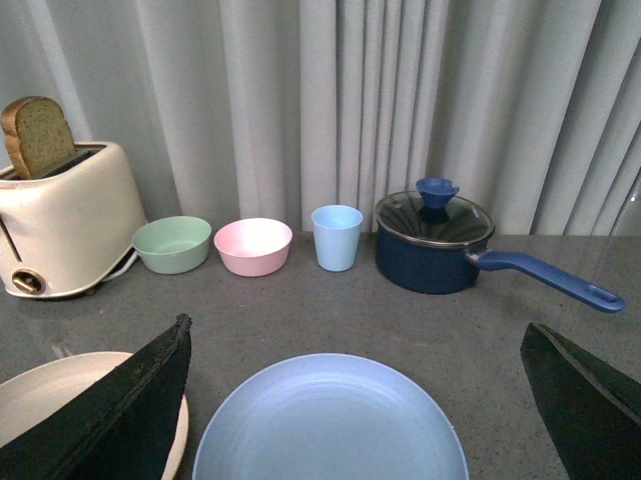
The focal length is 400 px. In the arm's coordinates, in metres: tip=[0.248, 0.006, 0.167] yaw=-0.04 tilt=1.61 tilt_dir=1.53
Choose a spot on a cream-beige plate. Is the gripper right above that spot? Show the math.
Cream-beige plate: at (34, 394)
Spot straight below the gripper: below the picture
Offset right in the picture ≈ -0.299 m
Offset up in the picture ≈ 0.197 m
Picture right, in the arm's axes = (cos(yaw), sin(yaw)) = (cos(-0.04), sin(-0.04)) = (0.999, -0.040)
Picture up, in the arm's axes = (-sin(yaw), cos(yaw)) = (0.040, 0.999)
Move = offset right · picture right + offset up · picture up = -0.299 · (0.999, -0.040) + 0.197 · (0.040, 0.999) = (-0.291, 0.209) m
Goal = tip + move = (0.248, 0.006) + (-0.291, 0.209) = (-0.043, 0.215) m
Distance to move = √((-0.291)² + 0.209²) = 0.358 m
Lined up (within 0.02 m)? 0.358 ≥ 0.02, so no
